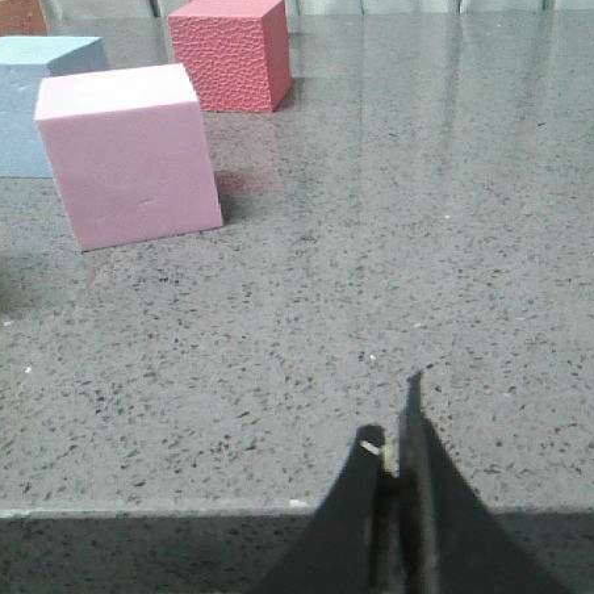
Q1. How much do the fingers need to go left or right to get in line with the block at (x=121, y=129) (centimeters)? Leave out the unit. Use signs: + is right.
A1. -11.1

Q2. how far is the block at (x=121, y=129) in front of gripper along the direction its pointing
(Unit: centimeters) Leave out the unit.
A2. 17.2

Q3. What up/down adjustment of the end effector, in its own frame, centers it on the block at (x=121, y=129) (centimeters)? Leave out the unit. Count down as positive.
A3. -4.1

